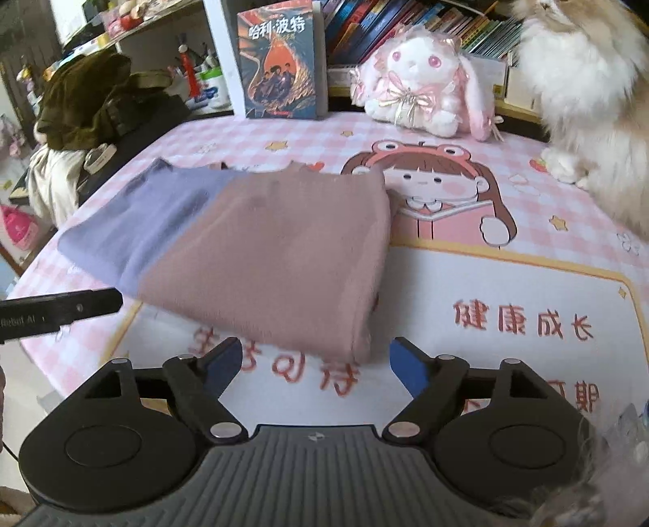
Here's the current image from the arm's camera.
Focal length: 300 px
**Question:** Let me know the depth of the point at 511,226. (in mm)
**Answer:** 264 millimeters

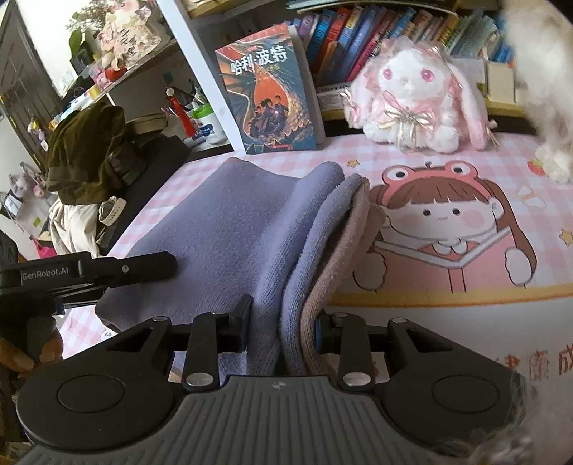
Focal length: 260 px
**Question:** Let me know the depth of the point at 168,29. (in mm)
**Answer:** 426 millimeters

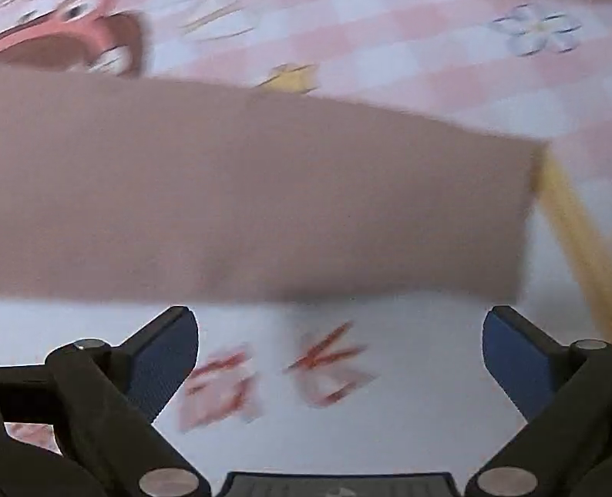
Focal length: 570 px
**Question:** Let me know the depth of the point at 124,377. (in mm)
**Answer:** 101 millimeters

